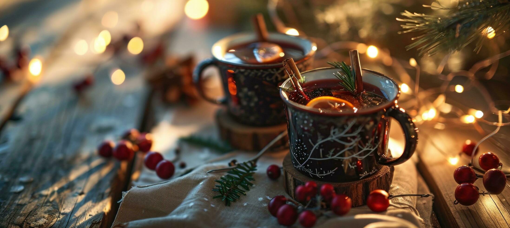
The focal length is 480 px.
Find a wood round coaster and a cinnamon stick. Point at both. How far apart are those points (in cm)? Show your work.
Wood round coaster: at (340, 187), depth ≈ 40.6 cm
Cinnamon stick: at (356, 70), depth ≈ 41.9 cm
Difference in the image plane ≈ 10.1 cm
Depth difference = 41.9 - 40.6 = 1.3 cm
Straight-line distance = sqrt(difference in the image plane^2 + depth difference^2) = sqrt(10.1^2 + 1.3^2) = 10.2 cm
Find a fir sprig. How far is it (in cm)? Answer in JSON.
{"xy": [207, 143], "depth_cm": 55.2}
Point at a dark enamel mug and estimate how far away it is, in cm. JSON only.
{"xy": [346, 133], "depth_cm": 38.1}
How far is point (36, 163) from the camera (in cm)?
52.8
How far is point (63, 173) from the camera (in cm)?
50.9
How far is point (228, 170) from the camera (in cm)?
47.4
